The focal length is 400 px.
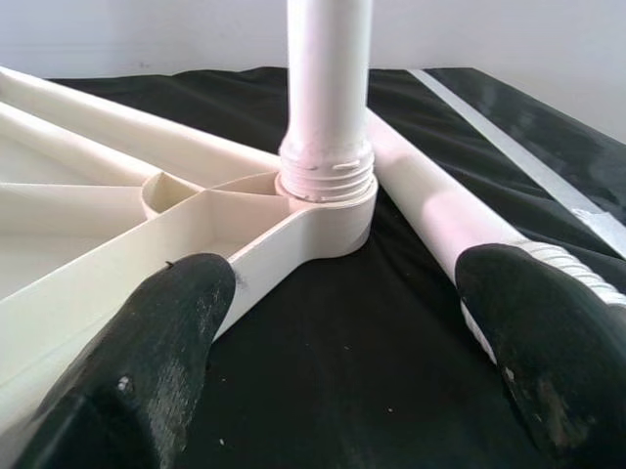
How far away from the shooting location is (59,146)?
26.9 cm

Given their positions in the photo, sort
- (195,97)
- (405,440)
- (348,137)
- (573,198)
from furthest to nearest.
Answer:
1. (195,97)
2. (573,198)
3. (348,137)
4. (405,440)

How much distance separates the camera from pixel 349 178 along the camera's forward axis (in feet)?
0.606

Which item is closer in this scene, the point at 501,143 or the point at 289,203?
the point at 289,203

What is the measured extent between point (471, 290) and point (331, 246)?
0.113 meters

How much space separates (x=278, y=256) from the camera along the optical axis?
17.8 cm

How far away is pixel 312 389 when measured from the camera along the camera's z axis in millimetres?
143

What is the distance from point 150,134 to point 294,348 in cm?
19.4

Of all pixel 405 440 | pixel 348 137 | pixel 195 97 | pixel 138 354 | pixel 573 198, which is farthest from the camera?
pixel 195 97

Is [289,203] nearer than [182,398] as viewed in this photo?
No

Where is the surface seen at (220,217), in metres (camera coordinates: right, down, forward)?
(-0.046, -0.005, 0.198)

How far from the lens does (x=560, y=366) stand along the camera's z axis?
0.214 ft

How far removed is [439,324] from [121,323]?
0.137m

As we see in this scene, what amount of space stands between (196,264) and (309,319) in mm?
91

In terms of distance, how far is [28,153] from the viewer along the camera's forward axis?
11.22 inches

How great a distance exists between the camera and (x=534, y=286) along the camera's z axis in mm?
75

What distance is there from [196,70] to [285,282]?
383 mm

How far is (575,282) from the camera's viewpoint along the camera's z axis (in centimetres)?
7.2

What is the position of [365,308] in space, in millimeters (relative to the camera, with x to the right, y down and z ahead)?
(24, 36, 178)

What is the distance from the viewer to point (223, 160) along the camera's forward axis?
246 mm

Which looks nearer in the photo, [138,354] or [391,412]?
[138,354]

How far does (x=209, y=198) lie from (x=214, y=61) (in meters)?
0.345

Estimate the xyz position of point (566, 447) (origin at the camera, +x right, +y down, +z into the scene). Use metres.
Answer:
(0.040, 0.035, 0.062)
